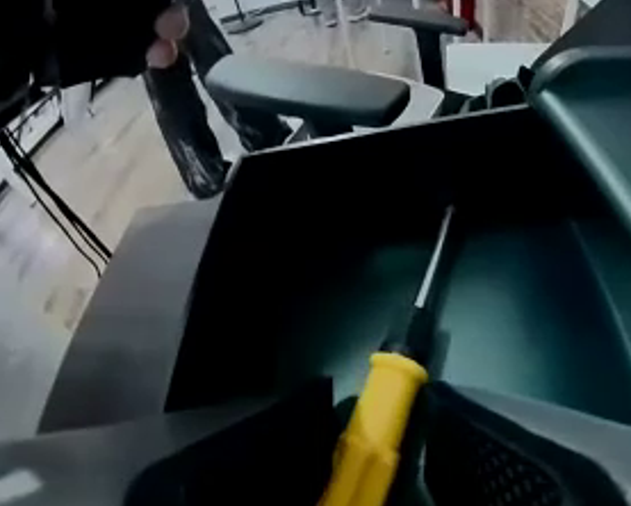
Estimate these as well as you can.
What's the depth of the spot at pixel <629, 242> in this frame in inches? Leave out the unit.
2.2
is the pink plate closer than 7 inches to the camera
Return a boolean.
no pink plate in view
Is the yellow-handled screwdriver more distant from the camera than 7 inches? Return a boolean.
false
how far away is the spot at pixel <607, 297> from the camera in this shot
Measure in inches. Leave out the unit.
4.1
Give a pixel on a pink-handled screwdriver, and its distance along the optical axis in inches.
no pink-handled screwdriver visible
